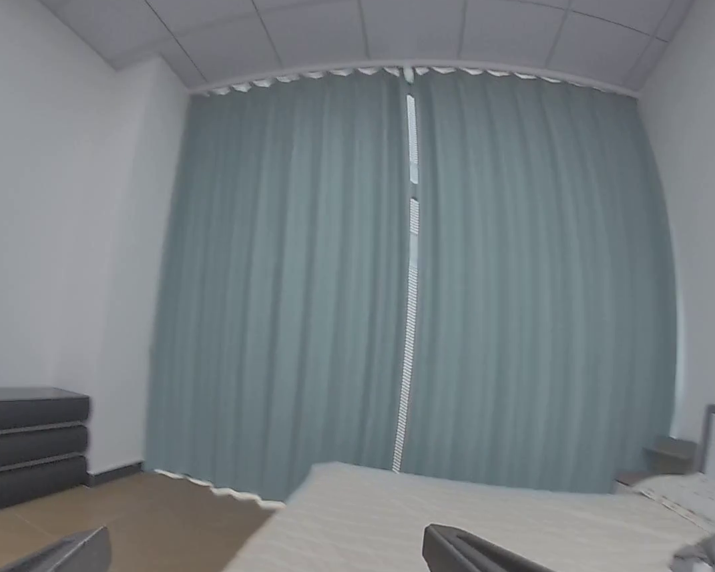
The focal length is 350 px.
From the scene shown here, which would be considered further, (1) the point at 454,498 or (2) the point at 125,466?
(2) the point at 125,466

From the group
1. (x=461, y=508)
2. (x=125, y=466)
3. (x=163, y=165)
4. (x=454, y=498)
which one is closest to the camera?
(x=461, y=508)

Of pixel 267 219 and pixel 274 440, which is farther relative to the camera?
pixel 267 219

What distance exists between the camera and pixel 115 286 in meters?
1.737

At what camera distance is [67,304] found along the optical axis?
1.656 metres

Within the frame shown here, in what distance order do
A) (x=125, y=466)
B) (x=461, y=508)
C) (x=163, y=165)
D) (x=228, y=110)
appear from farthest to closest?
1. (x=228, y=110)
2. (x=163, y=165)
3. (x=125, y=466)
4. (x=461, y=508)

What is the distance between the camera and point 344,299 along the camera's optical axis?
2003mm

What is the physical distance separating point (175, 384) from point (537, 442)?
2201 millimetres

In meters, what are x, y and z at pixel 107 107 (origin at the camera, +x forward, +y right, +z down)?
(2.023, -1.682, -1.411)

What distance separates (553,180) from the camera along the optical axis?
6.833 feet

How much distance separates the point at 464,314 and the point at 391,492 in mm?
1068

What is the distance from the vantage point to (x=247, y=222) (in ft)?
7.155

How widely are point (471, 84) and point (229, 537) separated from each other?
3.068 metres

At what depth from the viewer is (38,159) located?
1.493 m

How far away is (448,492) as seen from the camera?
124.6 centimetres

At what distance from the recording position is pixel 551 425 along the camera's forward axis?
1.737 metres

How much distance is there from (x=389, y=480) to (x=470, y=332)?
3.006 ft

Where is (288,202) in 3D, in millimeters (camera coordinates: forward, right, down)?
(2187, -420, -535)

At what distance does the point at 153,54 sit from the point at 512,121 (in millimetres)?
2455

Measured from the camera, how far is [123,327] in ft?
5.844

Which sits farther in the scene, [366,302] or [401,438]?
[366,302]

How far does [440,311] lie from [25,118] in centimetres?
263.3

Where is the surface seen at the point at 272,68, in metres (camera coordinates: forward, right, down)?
(2.390, -0.537, -1.638)
